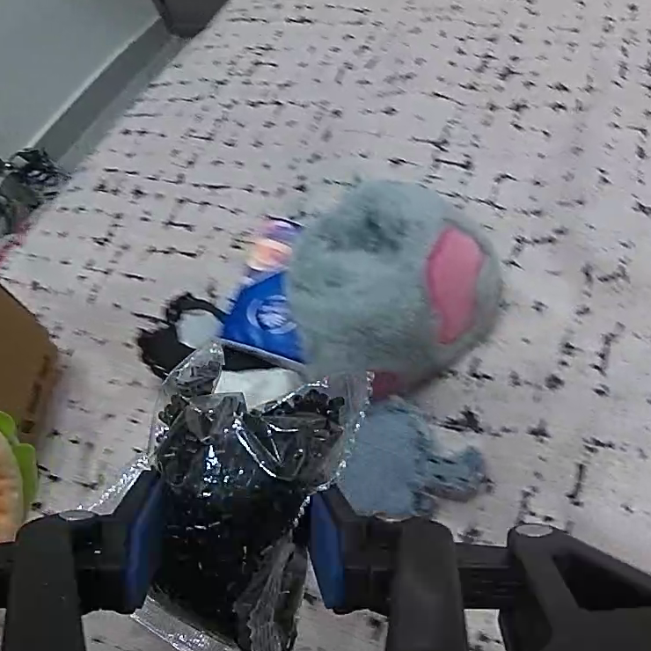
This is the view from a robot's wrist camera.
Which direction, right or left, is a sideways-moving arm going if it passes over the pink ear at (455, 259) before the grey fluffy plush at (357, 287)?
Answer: Left
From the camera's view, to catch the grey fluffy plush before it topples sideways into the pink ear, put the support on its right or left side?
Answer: Right
